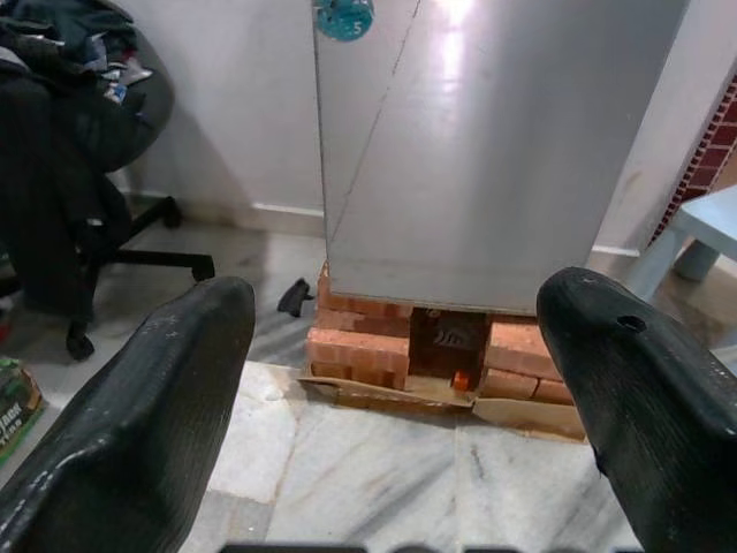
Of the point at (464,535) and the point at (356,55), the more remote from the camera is the point at (464,535).
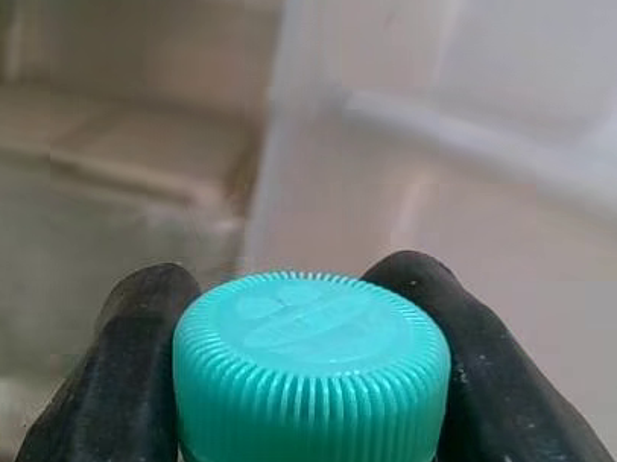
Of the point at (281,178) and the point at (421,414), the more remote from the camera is the point at (281,178).
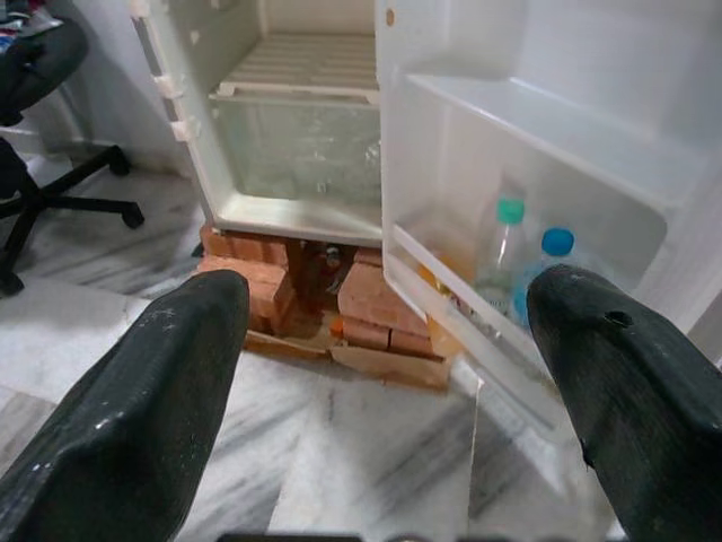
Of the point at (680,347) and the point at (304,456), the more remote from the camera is the point at (304,456).
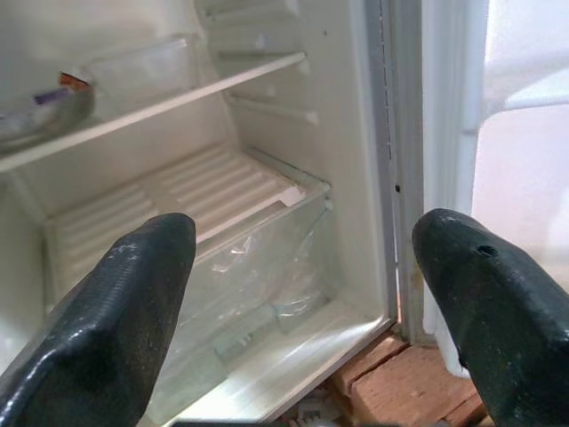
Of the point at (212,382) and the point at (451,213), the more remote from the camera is the point at (212,382).
